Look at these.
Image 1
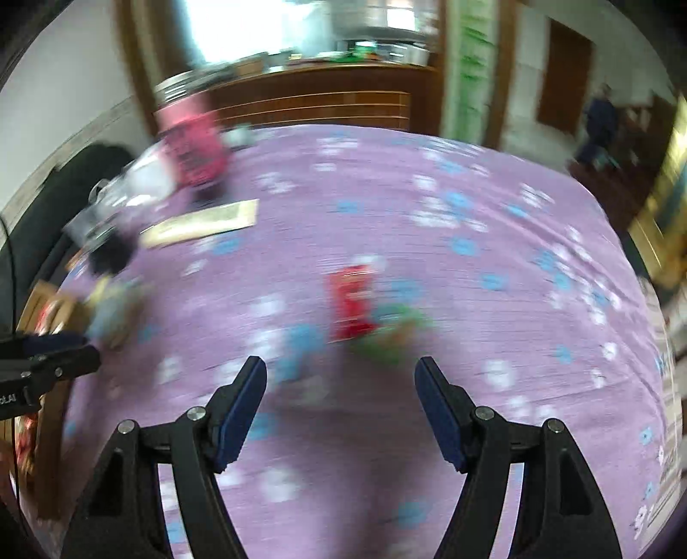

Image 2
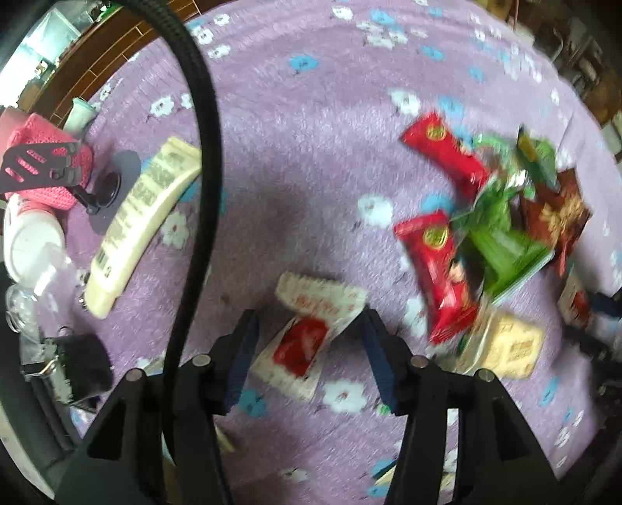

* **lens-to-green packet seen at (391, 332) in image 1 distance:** 7 inches.
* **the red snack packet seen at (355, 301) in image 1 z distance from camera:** 8 inches.
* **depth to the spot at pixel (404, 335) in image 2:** 5 inches.
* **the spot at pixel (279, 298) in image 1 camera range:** 8 inches.
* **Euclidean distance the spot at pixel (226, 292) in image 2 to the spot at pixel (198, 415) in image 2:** 3 inches.
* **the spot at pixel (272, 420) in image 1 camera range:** 6 inches.
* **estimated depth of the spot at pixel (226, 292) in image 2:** 5 inches.
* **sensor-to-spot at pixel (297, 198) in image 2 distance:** 5 inches.
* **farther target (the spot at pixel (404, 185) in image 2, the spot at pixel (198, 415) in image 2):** The spot at pixel (404, 185) in image 2.
